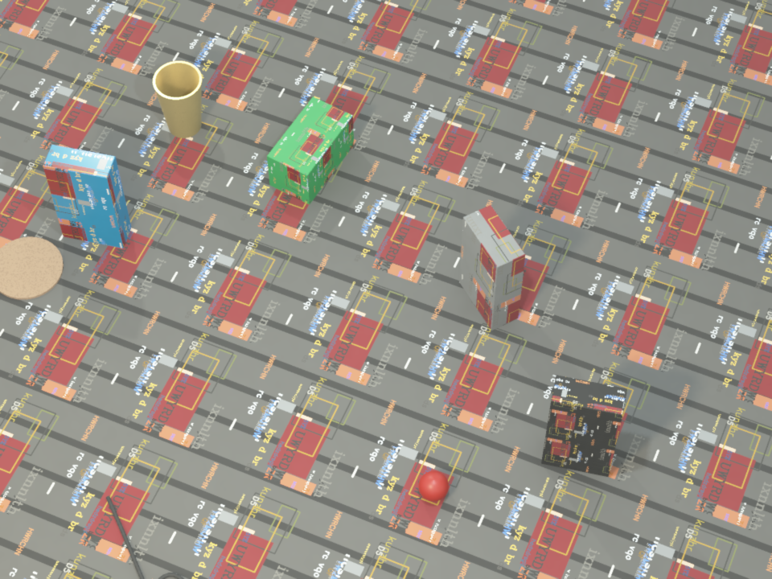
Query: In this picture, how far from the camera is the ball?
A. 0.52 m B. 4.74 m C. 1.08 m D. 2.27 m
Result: D. 2.27 m
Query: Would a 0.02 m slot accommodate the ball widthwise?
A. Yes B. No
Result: B. No
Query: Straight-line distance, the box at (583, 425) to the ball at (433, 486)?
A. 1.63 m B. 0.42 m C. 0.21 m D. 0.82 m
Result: C. 0.21 m
